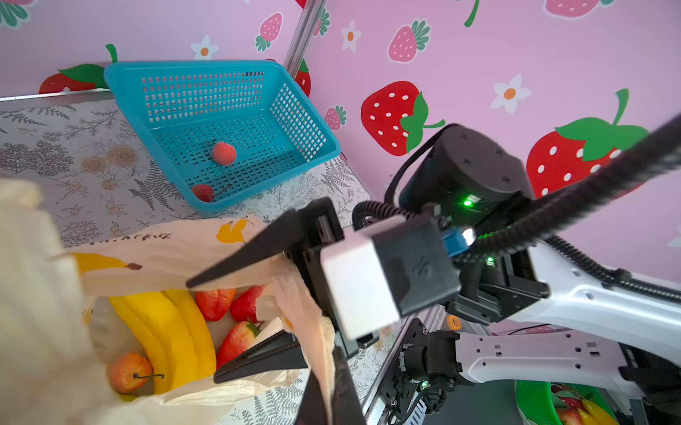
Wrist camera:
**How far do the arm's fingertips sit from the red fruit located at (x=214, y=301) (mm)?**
326 millimetres away.

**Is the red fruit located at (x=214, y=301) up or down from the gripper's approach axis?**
Shift down.

